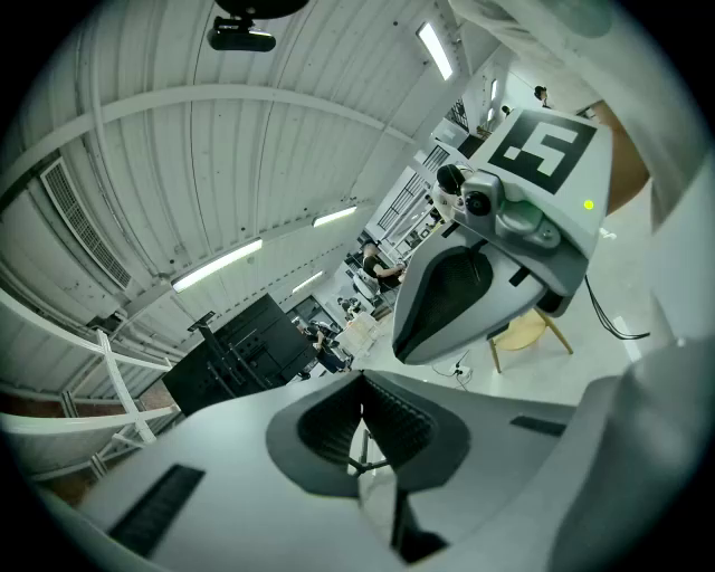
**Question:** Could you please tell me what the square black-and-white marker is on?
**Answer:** The marker is on the light grey casing of the other gripper-like device on the right.

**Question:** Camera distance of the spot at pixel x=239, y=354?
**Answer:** That's 38.5 in.

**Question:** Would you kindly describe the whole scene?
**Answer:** This is a wide fisheye view of a bright indoor workspace with a white ribbed ceiling and long strip lights. Pale grey gripper jaws with dark textured pads fill the bottom, and a similar device with a black-and-white marker is on the right. Several people and cluttered work areas can be seen in the background.

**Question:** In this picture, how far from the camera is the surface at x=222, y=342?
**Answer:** It's about 39.6 in away.

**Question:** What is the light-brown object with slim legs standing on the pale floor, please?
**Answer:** It looks like a wooden stool or chair.

